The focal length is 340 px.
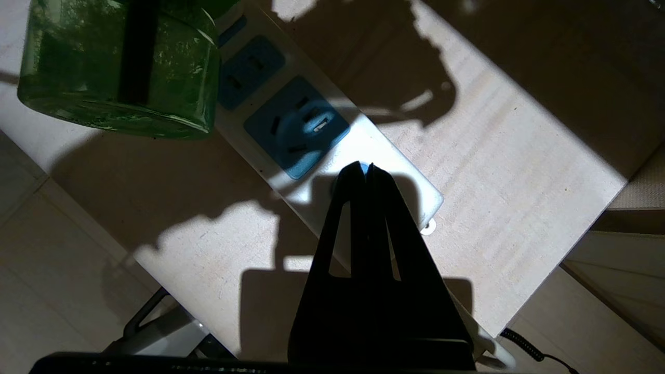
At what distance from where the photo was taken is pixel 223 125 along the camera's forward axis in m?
0.14

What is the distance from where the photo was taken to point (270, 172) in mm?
141

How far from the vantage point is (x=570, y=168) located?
187 millimetres

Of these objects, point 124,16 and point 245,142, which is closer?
point 124,16

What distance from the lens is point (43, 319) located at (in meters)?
0.94

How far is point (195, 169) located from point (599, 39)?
244mm

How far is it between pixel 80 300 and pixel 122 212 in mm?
1003

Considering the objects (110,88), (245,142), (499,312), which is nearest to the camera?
(110,88)

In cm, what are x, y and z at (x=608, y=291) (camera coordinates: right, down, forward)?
(69.5, 25.8, 82.8)

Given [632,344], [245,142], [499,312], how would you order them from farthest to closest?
[632,344], [499,312], [245,142]

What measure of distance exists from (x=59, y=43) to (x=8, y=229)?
1252mm

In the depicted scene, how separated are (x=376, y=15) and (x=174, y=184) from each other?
0.497ft

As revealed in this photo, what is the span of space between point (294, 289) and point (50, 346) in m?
1.15

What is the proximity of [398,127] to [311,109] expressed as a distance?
0.232ft

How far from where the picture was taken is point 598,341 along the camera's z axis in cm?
93.0

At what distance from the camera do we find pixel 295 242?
18.3cm

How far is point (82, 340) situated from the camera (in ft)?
3.04

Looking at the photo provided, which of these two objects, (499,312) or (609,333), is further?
(609,333)

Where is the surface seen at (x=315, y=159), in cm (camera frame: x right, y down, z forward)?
(-0.8, -1.2, 13.9)

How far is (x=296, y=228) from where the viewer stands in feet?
0.60

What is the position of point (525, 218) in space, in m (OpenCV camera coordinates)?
(0.108, 0.017, 0.186)

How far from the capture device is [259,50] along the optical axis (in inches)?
5.58
